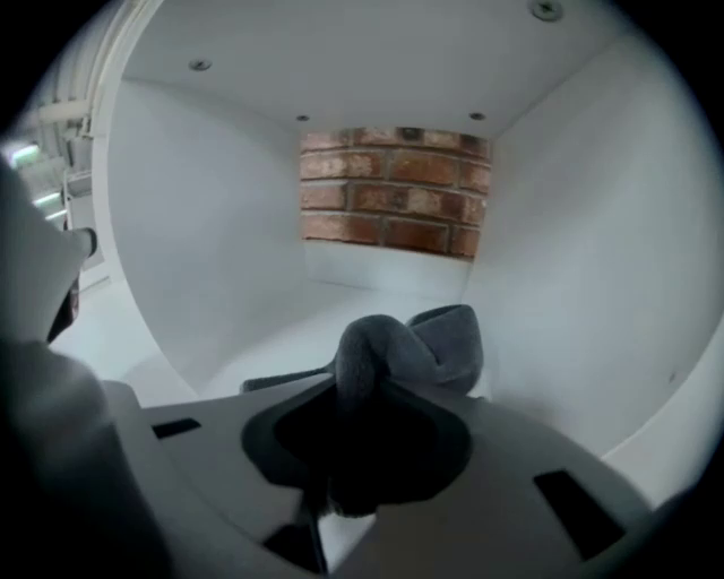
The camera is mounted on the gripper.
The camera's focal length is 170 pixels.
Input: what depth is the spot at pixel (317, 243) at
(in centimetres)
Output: ~26.4 centimetres
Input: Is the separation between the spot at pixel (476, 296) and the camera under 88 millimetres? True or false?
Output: false
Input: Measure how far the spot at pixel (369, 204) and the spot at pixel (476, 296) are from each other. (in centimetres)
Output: ~23.6 centimetres
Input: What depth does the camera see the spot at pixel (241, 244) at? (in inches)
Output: ~6.0 inches
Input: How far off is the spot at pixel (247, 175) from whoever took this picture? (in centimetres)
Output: ~13.6 centimetres
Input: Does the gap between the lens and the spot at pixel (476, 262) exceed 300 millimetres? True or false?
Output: false
